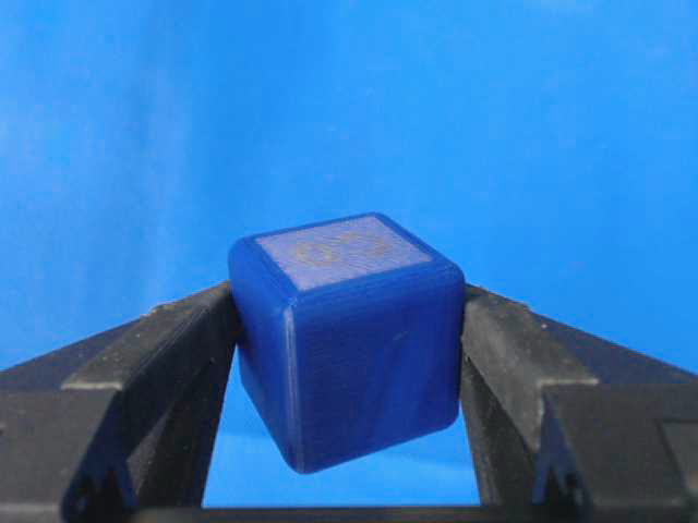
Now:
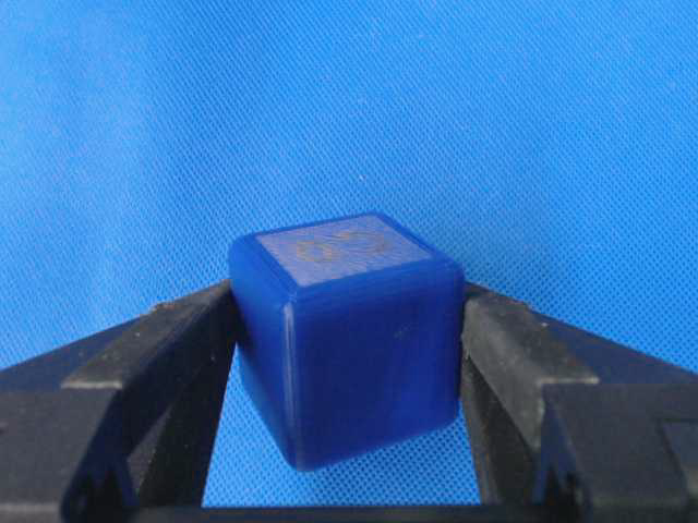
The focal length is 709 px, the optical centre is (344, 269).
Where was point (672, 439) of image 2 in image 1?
on the gripper
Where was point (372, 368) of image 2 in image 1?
moved
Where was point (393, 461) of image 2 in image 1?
hidden
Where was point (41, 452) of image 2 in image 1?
on the gripper
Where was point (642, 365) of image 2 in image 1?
on the gripper
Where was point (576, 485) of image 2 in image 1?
on the gripper
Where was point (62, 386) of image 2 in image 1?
on the gripper
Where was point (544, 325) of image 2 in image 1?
on the gripper
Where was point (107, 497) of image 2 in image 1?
on the gripper
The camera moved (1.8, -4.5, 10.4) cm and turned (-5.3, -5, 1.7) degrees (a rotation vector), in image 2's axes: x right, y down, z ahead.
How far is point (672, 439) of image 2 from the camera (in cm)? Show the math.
In image 1: it moves with the camera, so can't triangulate
Depth by eye ≈ 7.9 cm
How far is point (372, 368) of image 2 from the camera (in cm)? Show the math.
In image 1: it moved, so can't triangulate
Depth by eye ≈ 12.8 cm
